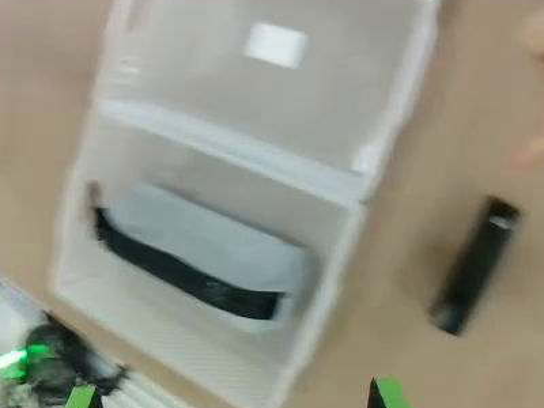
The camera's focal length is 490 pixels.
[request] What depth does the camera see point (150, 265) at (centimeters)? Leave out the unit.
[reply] 42.7
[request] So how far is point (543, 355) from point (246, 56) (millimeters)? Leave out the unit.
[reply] 396
